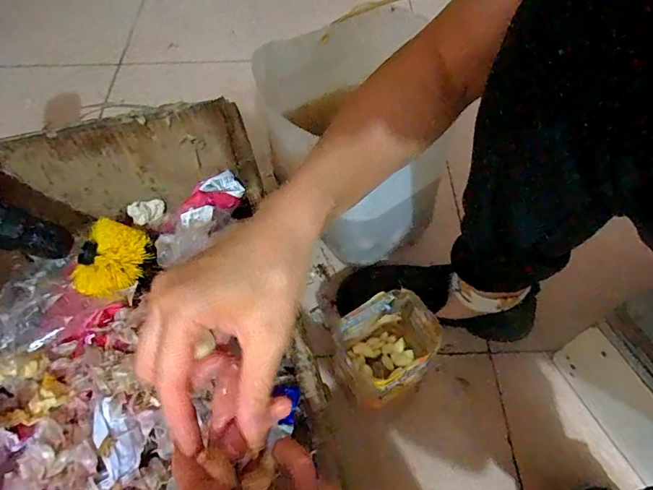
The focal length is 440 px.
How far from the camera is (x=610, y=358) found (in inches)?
18.02

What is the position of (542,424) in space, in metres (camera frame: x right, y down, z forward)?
(0.250, 0.208, 0.512)

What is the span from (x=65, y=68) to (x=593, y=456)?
110.8cm

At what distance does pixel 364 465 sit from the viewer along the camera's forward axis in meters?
0.488

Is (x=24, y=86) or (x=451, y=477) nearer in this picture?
(x=451, y=477)

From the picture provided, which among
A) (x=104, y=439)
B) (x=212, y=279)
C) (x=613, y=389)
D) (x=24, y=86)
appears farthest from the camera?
(x=24, y=86)

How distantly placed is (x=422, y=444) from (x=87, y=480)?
1.117 feet

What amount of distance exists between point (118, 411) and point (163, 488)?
79 mm

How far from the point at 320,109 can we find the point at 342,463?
1.240ft

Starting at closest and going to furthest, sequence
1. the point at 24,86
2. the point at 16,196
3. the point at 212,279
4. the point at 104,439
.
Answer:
the point at 212,279 → the point at 104,439 → the point at 16,196 → the point at 24,86

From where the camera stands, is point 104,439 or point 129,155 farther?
point 129,155

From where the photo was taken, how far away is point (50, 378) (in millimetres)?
428

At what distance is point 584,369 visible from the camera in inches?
19.55

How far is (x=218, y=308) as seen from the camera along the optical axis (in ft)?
0.736

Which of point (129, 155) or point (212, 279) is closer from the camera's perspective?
point (212, 279)

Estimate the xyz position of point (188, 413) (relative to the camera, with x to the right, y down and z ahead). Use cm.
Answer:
(-7.2, 8.7, 22.9)

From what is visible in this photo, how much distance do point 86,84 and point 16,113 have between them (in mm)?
161

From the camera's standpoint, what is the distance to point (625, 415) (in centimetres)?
46.5

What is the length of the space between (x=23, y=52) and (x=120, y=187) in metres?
0.561

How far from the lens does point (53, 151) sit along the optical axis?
484 mm

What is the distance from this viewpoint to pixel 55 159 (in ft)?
1.619

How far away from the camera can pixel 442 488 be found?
48.1 cm

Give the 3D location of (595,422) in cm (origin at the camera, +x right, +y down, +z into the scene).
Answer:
(30.6, 20.2, 50.3)
